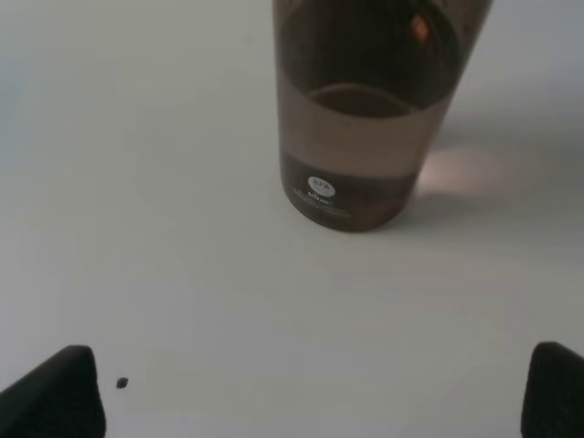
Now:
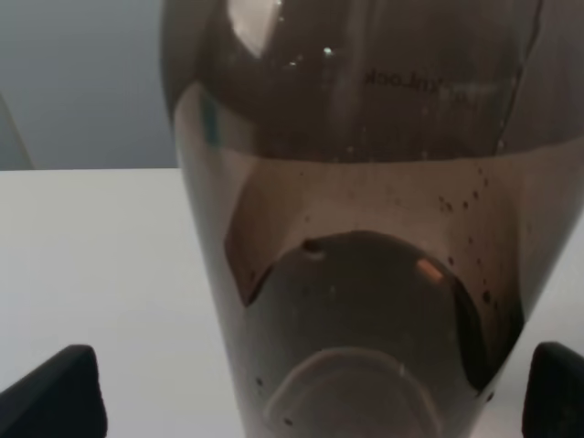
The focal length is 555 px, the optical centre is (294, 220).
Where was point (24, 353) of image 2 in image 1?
[75, 79]
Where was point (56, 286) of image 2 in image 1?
[97, 27]
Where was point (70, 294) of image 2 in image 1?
[111, 35]
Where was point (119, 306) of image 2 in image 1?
[155, 49]
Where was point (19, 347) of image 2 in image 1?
[71, 74]
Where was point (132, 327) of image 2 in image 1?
[167, 68]
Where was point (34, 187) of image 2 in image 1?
out of view
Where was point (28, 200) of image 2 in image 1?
out of view
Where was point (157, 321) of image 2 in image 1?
[189, 65]
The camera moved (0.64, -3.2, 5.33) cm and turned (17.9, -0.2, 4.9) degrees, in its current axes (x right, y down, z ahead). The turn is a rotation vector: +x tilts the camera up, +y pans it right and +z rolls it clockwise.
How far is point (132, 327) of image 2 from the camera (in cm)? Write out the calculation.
Same point in image 1: (167, 68)
Lens distortion: small
With the camera's turn undone = (167, 68) rotated by (-17.9, 0.2, -4.9) degrees = (168, 256)
Shift in y = 256 - 327 = -71 px
Pixels from centre = 256 - 220 = 36 px
Depth = (focal length × move down - pixels from centre × move ahead) / shift = (555 × (-3.2) - 36 × 5.33) / (-71) = (-1776 - 191.88) / (-71) = -1967.88 / (-71) = 27.7 cm
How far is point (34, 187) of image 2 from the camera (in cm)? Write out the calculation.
Same point in image 1: out of view, so can't triangulate
Depth by eye ≈ 35.7 cm
